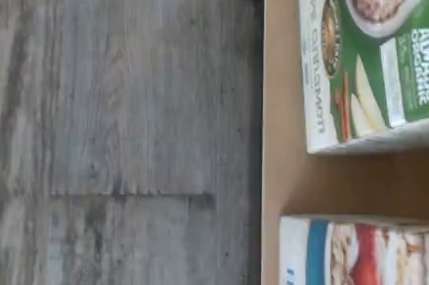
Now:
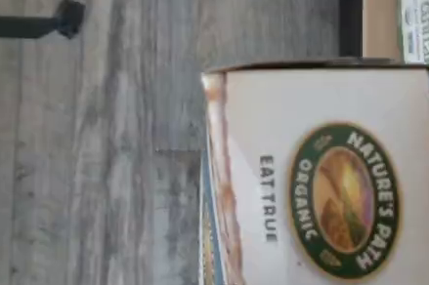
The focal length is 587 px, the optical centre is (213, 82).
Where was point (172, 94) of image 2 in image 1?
[74, 133]
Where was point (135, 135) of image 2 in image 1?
[31, 177]
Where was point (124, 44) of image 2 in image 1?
[25, 80]
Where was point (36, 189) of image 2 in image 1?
out of view
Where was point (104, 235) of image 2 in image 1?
out of view
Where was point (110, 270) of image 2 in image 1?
out of view
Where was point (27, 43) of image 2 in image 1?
out of view
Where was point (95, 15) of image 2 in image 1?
out of view
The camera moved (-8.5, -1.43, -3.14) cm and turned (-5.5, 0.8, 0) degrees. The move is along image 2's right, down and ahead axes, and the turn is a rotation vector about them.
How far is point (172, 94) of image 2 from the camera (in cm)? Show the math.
In image 1: (74, 133)
Lens distortion: small
With the camera's turn undone = (74, 133) rotated by (5.5, -0.8, 0) degrees = (66, 77)
Shift in x = 66 − 172 = -106 px
Pixels from centre = 66 − 213 = -147 px
Depth = (focal length × move right − pixels from centre × move ahead) / shift = (587 × (-8.5) − (-147) × (-3.14)) / (-106) = (-4989.5 − 461.58) / (-106) = -5451.08 / (-106) = 51.4 cm
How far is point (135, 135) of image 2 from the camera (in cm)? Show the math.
In image 1: (31, 177)
Lens distortion: small
With the camera's turn undone = (31, 177) rotated by (5.5, -0.8, 0) degrees = (24, 120)
Shift in x = 24 − 135 = -111 px
Pixels from centre = 24 − 213 = -189 px
Depth = (focal length × move right − pixels from centre × move ahead) / shift = (587 × (-8.5) − (-189) × (-3.14)) / (-111) = (-4989.5 − 593.46) / (-111) = -5582.96 / (-111) = 50.3 cm
